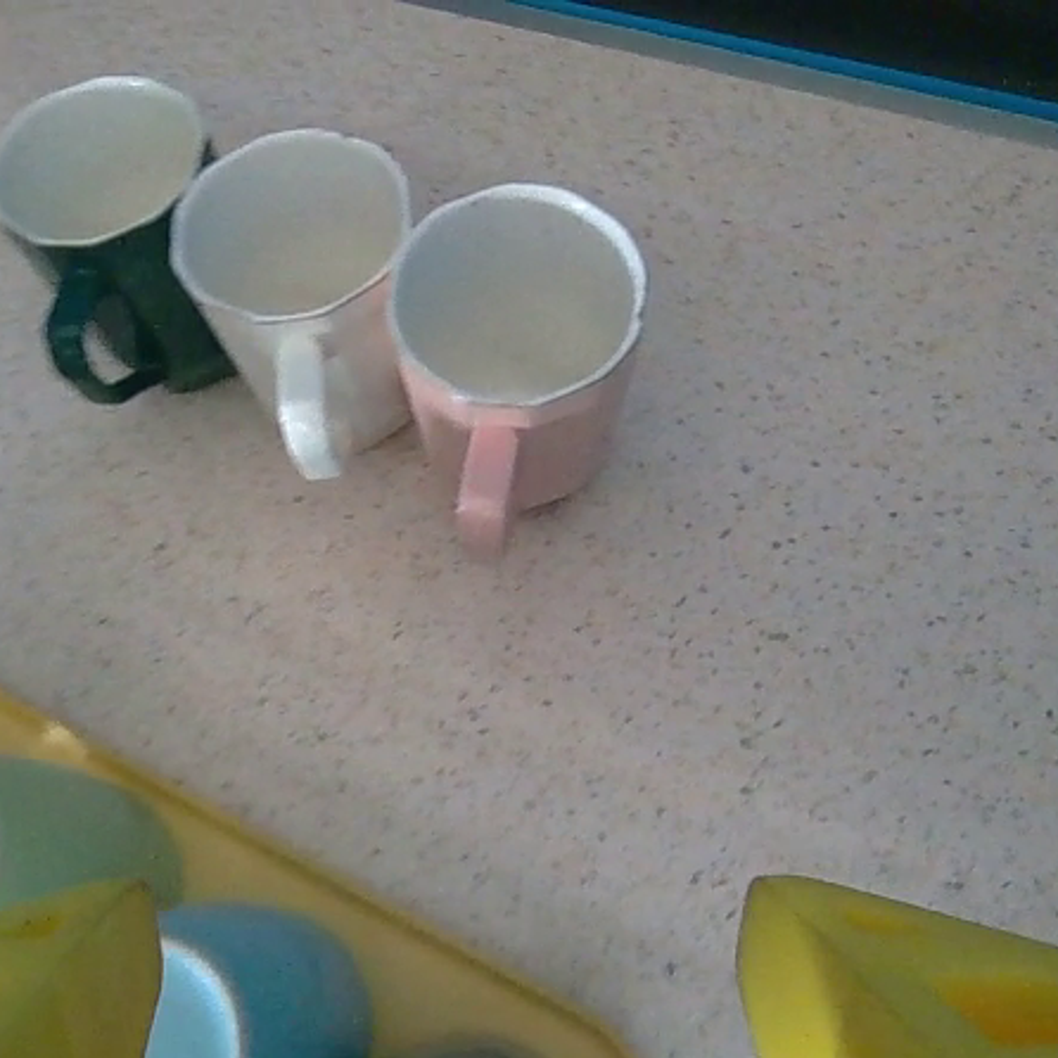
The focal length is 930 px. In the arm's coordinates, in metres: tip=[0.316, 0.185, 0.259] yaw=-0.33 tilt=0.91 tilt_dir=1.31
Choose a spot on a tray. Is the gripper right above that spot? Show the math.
Tray: at (437, 990)
Spot straight below the gripper: (514, 989)
Gap right in the image ~ -0.025 m
Gap up in the image ~ 0.000 m
Image right, in the arm's axes = (cos(yaw), sin(yaw)) = (cos(-0.33), sin(-0.33)) = (0.946, -0.324)
Image up, in the arm's axes = (-sin(yaw), cos(yaw)) = (0.324, 0.946)
Move = gap right * image right + gap up * image up = -0.025 * (0.946, -0.324) + 0.000 * (0.324, 0.946) = (-0.024, 0.008) m
Goal = tip + move = (0.316, 0.185) + (-0.024, 0.008) = (0.292, 0.193) m
Distance to move = sqrt((-0.024)**2 + 0.008**2) = 0.025 m
Lined up (within 0.02 m)? 0.025 >= 0.02, so no
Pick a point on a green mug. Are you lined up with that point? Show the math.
Green mug: at (88, 167)
Spot straight below the gripper: (514, 989)
Gap right in the image ~ -0.149 m
Gap up in the image ~ 0.291 m
Image right, in the arm's axes = (cos(yaw), sin(yaw)) = (cos(-0.33), sin(-0.33)) = (0.946, -0.324)
Image up, in the arm's axes = (-sin(yaw), cos(yaw)) = (0.324, 0.946)
Move = gap right * image right + gap up * image up = -0.149 * (0.946, -0.324) + 0.291 * (0.324, 0.946) = (-0.047, 0.324) m
Goal = tip + move = (0.316, 0.185) + (-0.047, 0.324) = (0.269, 0.509) m
Distance to move = sqrt((-0.047)**2 + 0.324**2) = 0.327 m
Lined up (within 0.02 m)? 0.327 >= 0.02, so no
